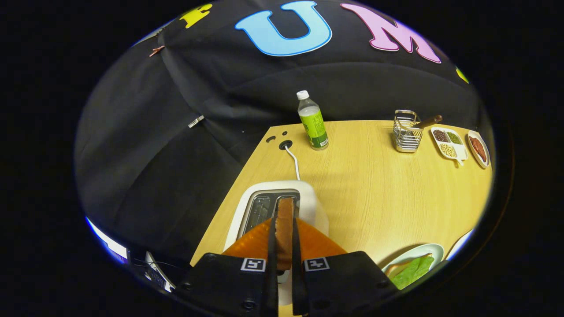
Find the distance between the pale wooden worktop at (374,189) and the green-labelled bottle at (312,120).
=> ~26.4cm
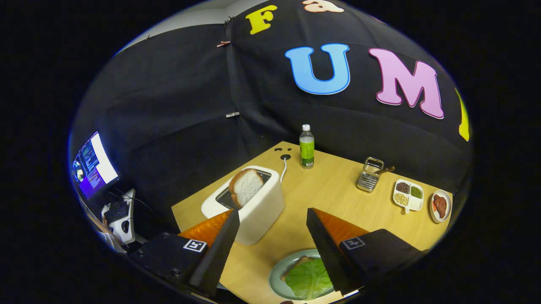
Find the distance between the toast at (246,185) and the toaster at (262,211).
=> ~8.2cm
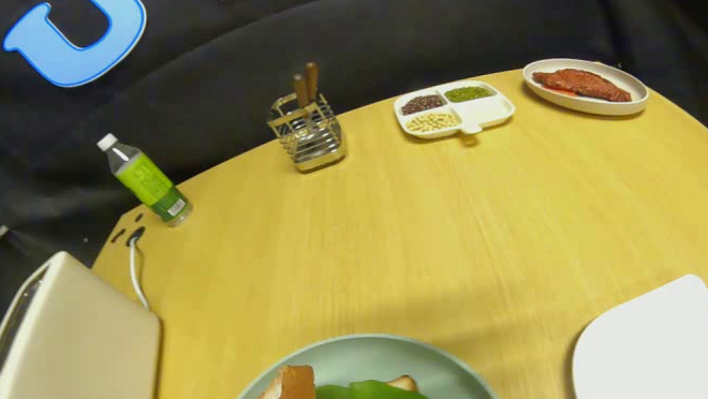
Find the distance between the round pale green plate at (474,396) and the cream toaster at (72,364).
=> ~31.2cm
